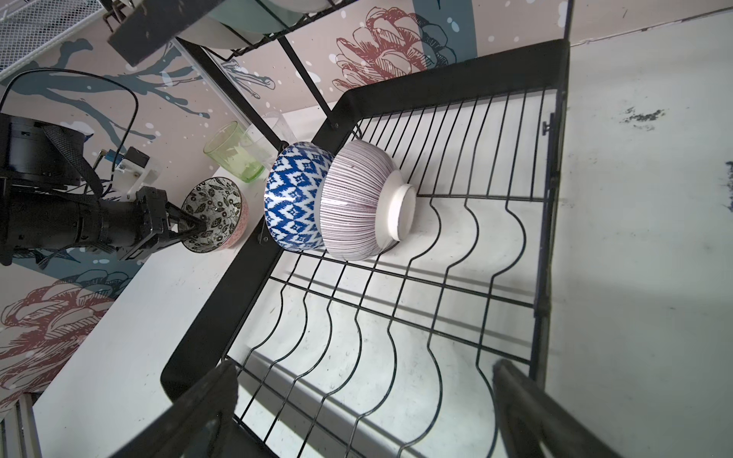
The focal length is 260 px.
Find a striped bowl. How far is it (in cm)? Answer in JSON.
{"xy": [365, 199], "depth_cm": 20.9}
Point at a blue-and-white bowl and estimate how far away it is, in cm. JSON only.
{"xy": [301, 166], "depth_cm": 24.9}
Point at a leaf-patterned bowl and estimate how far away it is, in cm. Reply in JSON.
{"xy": [215, 202], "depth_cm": 43.1}
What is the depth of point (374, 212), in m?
0.213
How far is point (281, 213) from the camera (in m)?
0.247
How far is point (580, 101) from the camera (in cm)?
28.5
